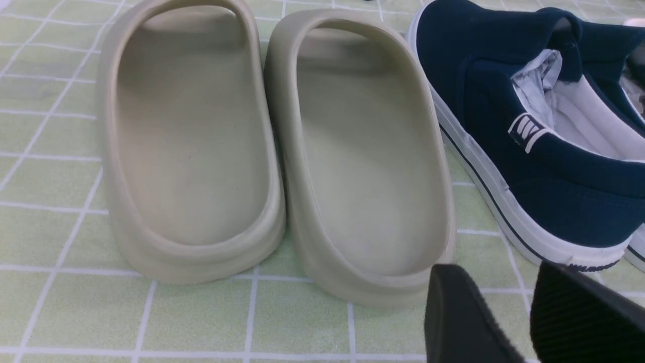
* **depth to the spot at pixel (470, 271):** 24.9 centimeters
* **direct distance the spot at pixel (536, 157)–the spot at pixel (470, 271):** 7.0 centimeters
* **distance from camera to the spot at pixel (15, 207):** 24.2 centimeters
* **the spot at pixel (536, 157) depth (from camera):** 23.8 centimeters
* **the spot at pixel (538, 86) depth (from camera):** 30.5 centimeters
* **front-most of the spot at pixel (59, 303), the spot at pixel (515, 233):** the spot at pixel (59, 303)
* **dist the spot at pixel (59, 303) to the spot at pixel (15, 207):** 6.9 centimeters
